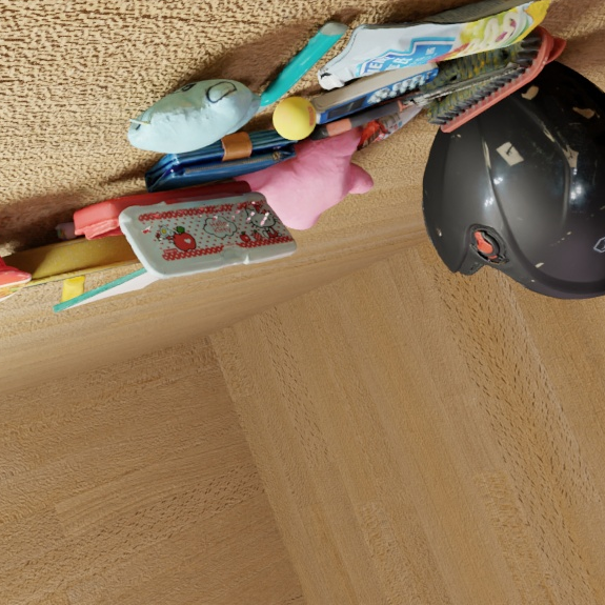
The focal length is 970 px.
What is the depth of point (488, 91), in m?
0.922
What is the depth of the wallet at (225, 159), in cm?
96.0
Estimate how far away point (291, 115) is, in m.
0.877
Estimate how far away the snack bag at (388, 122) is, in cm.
103.5
